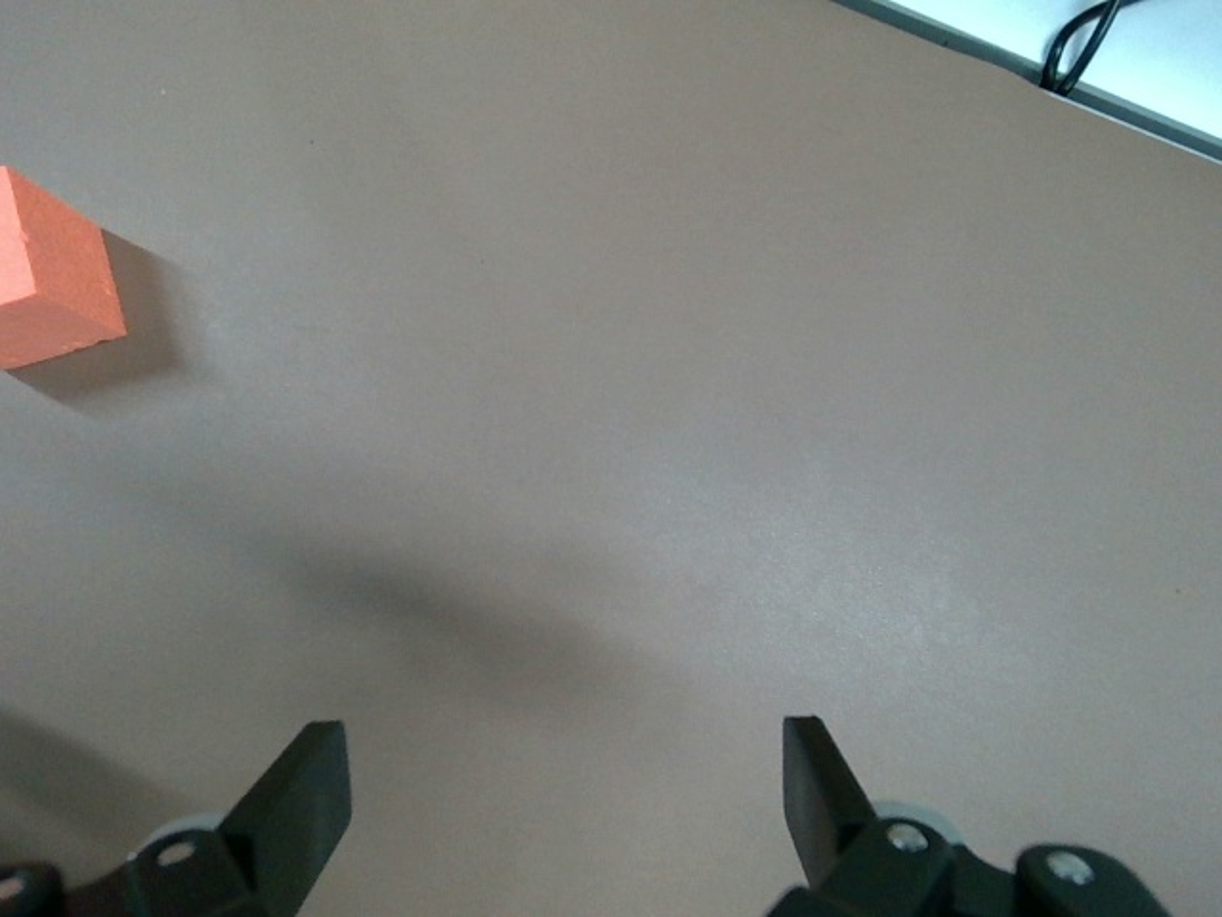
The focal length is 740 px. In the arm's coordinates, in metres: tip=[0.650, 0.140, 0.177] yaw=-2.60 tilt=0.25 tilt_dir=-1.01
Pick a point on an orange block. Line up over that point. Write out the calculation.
Orange block: pixel (58, 285)
Going straight down, the gripper lands at: (591, 642)
Gap right in the picture ≈ -0.231 m
Gap up in the picture ≈ 0.160 m
Picture right, in the arm's axes = (cos(yaw), sin(yaw)) = (cos(-2.60), sin(-2.60)) = (-0.857, -0.516)
Picture up, in the arm's axes = (-sin(yaw), cos(yaw)) = (0.516, -0.857)
Move = gap right × picture right + gap up × picture up = -0.231 × (-0.857, -0.516) + 0.160 × (0.516, -0.857) = (0.281, -0.018) m
Target = tip + move = (0.650, 0.140) + (0.281, -0.018) = (0.931, 0.122) m
Distance to move = √(0.281² + (-0.018)²) = 0.282 m
Lined up before moving (within 0.02 m)? 0.282 ≥ 0.02, so no
